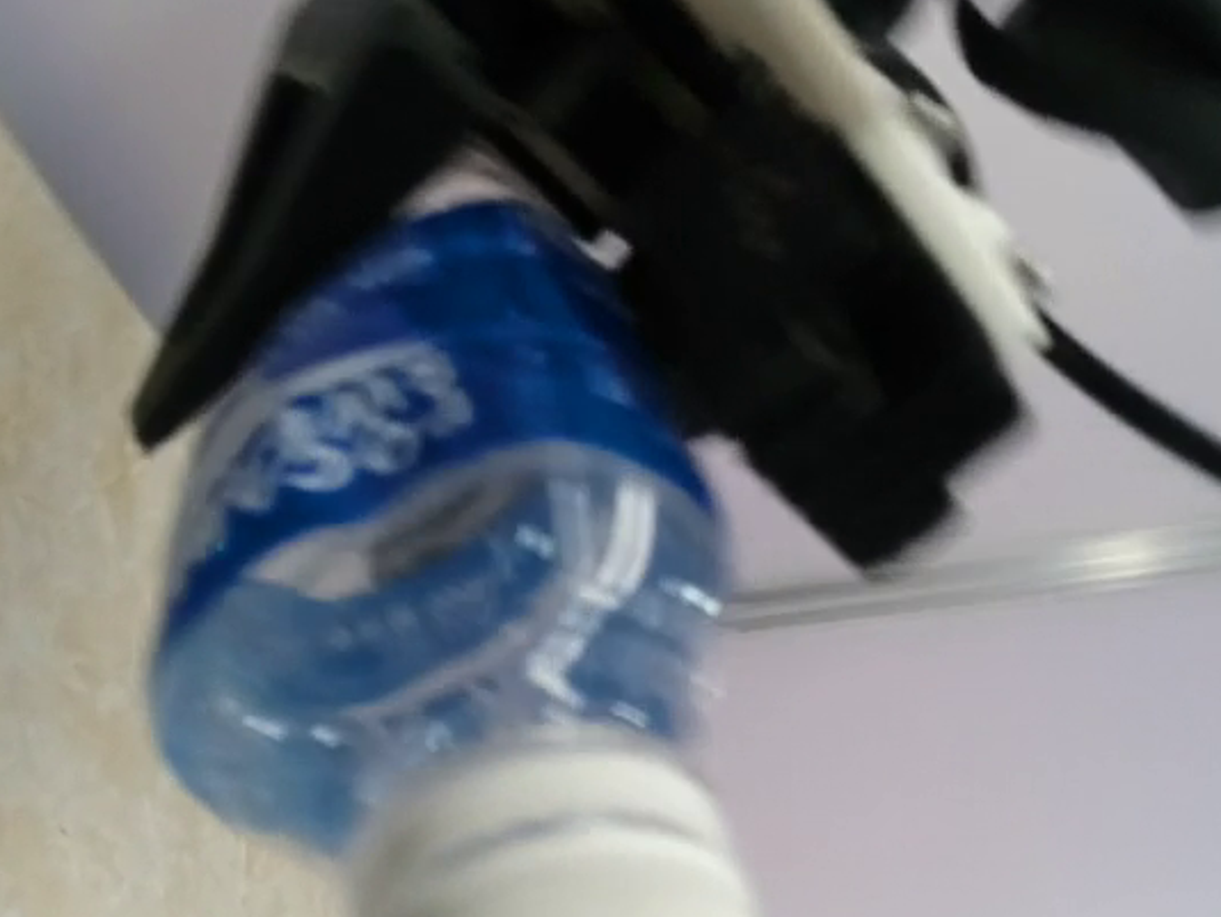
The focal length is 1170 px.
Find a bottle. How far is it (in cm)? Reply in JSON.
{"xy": [449, 568], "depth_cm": 9.5}
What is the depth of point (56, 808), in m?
0.474
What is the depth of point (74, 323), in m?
0.535
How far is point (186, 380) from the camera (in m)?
0.169
